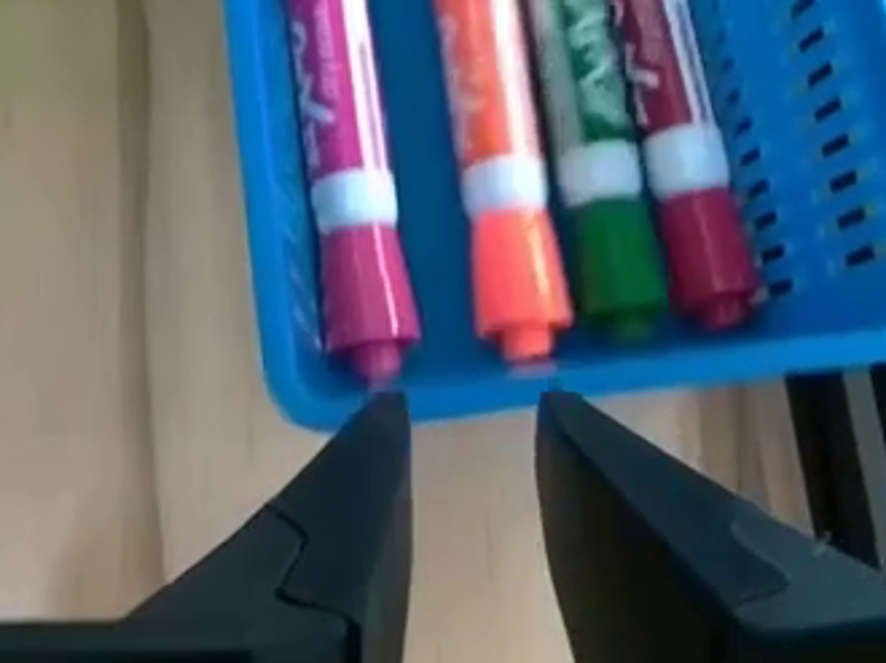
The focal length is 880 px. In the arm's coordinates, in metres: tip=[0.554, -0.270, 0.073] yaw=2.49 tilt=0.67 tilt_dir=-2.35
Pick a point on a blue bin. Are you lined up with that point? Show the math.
Blue bin: at (841, 213)
Going straight down, the gripper lands at: (475, 447)
Error right in the picture: about 0.074 m
Error up in the picture: about 0.046 m
Picture right, in the arm's axes = (cos(yaw), sin(yaw)) = (cos(2.49), sin(2.49)) = (-0.795, 0.606)
Picture up, in the arm's axes = (-sin(yaw), cos(yaw)) = (-0.606, -0.795)
Move = error right * picture right + error up * picture up = 0.074 * (-0.795, 0.606) + 0.046 * (-0.606, -0.795) = (-0.087, 0.008) m
Target = tip + move = (0.554, -0.270) + (-0.087, 0.008) = (0.467, -0.262) m
Distance to move = sqrt((-0.087)^2 + 0.008^2) = 0.087 m
Lined up (within 0.02 m)? 0.087 >= 0.02, so no
